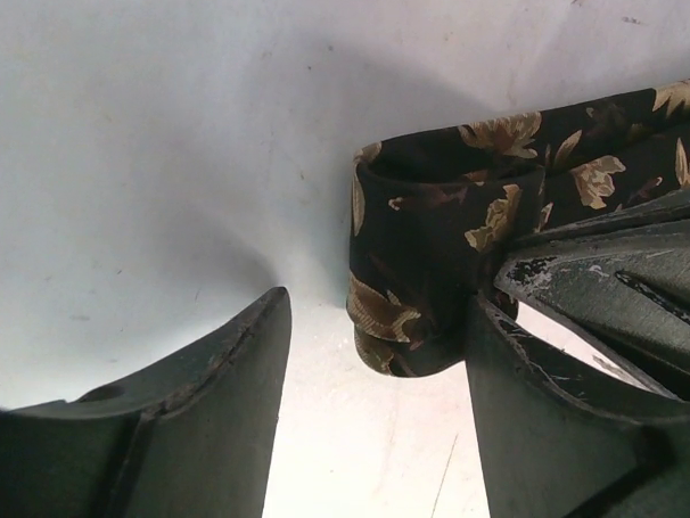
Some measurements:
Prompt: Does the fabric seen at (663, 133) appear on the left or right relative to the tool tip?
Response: right

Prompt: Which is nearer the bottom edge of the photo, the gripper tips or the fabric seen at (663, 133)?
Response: the gripper tips

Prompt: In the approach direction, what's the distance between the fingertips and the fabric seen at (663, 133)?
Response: 8.5 centimeters

